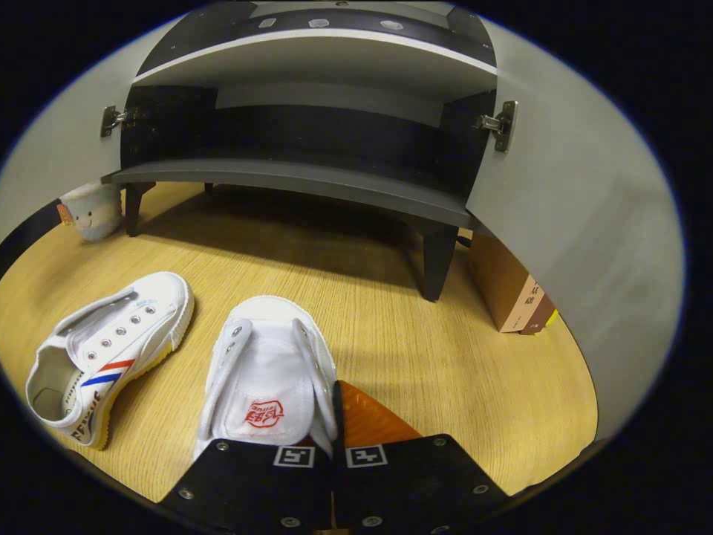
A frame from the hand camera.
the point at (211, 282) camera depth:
23 centimetres
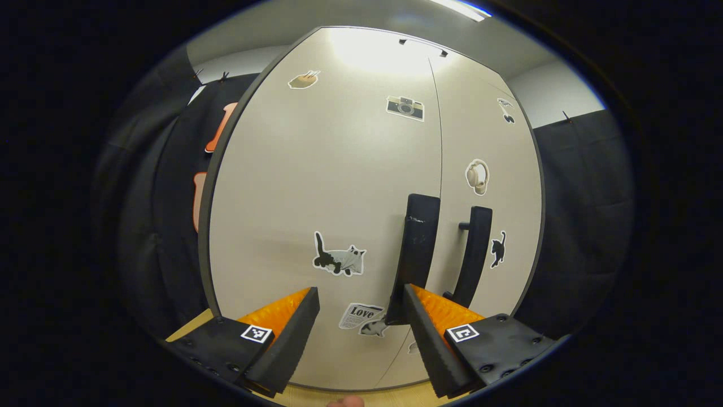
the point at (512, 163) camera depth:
21 centimetres
